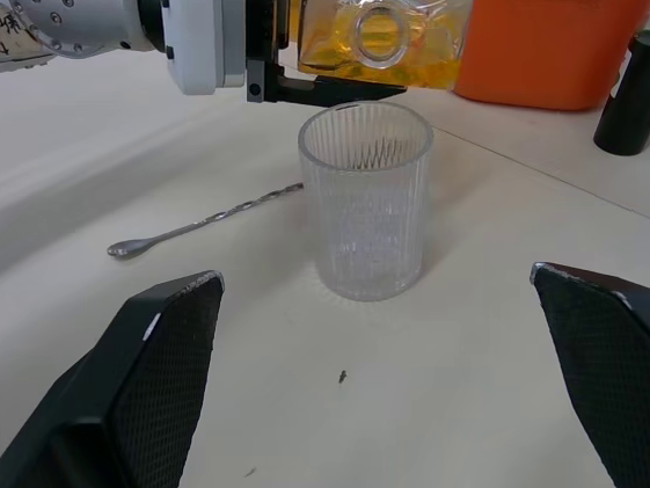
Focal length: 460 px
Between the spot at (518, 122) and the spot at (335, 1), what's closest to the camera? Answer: The spot at (335, 1).
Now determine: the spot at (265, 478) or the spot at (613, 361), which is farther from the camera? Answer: The spot at (265, 478).
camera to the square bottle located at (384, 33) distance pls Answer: 8.6 in.
